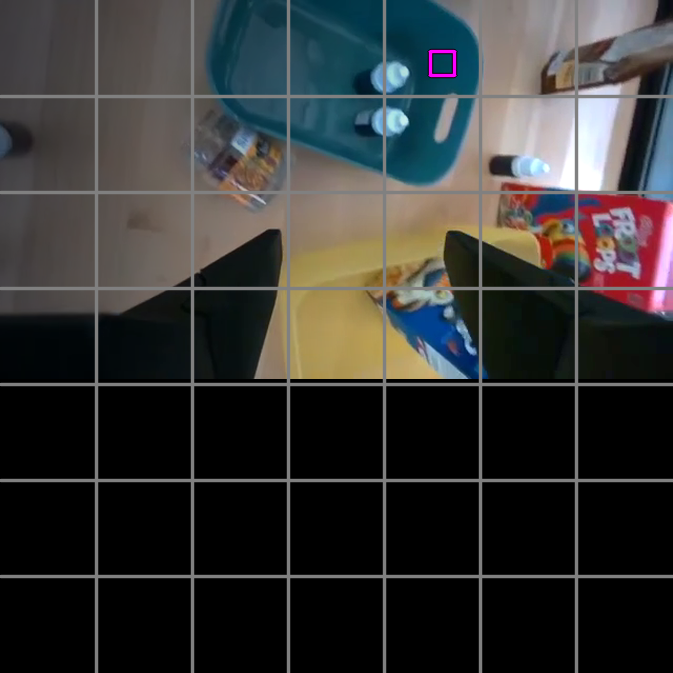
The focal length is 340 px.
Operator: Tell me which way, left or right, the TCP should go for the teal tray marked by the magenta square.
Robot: Right
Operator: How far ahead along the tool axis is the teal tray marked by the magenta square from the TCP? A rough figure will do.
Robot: About 15 cm
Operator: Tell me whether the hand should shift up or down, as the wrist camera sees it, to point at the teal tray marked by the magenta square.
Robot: Up
